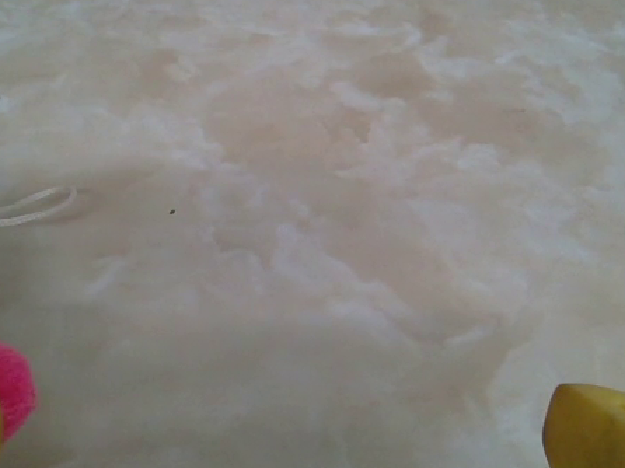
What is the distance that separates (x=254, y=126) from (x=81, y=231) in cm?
8.3

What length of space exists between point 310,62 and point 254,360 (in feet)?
0.510

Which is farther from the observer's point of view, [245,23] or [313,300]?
[245,23]

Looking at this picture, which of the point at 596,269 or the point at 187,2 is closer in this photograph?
the point at 596,269

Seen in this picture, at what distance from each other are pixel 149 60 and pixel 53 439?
0.176m

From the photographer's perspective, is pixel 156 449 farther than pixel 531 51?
No

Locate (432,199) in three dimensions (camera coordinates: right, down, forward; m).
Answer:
(0.045, -0.013, 0.214)

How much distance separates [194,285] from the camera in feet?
0.592

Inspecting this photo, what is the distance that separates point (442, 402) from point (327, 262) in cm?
5.7

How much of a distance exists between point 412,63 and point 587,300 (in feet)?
0.449

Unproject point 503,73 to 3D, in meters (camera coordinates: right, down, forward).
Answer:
(0.092, -0.077, 0.269)

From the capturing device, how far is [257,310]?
0.177m

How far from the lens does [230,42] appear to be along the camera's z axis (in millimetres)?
268

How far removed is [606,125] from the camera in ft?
0.824

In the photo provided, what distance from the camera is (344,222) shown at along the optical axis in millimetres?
203

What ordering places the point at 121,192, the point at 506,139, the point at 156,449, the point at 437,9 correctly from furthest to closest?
the point at 437,9 > the point at 506,139 > the point at 121,192 > the point at 156,449

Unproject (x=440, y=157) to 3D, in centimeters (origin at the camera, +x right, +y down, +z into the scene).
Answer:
(5.2, -3.1, 22.9)

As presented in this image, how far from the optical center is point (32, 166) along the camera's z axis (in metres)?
0.206

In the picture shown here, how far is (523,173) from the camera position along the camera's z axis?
0.228 meters

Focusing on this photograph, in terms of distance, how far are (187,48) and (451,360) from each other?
0.617ft

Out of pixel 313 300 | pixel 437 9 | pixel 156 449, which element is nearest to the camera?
pixel 156 449

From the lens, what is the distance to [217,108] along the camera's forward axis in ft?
0.774

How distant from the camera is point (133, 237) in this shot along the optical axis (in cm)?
19.0
